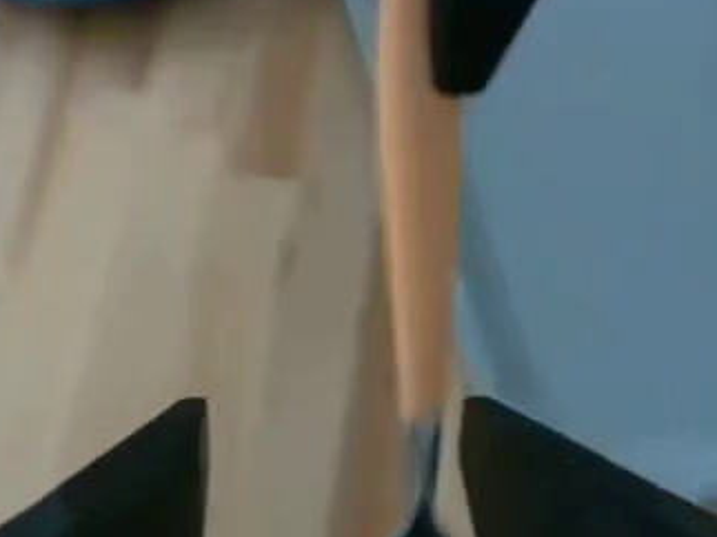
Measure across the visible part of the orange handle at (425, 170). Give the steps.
True size ~ 1.7 cm
Endpoints: (380, 170), (458, 170)
Size in pixels = 458 - 380 = 78 px
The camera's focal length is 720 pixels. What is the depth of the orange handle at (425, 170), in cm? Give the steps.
Distance = focal length * true size / size in pixels = 720 * 1.7 / 78 = 15.7 cm
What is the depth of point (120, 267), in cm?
37.6
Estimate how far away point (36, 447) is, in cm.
35.5
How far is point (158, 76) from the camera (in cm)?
40.5
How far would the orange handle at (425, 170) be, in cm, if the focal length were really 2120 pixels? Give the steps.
Distance = focal length * true size / size in pixels = 2120 * 1.7 / 78 = 46.2 cm
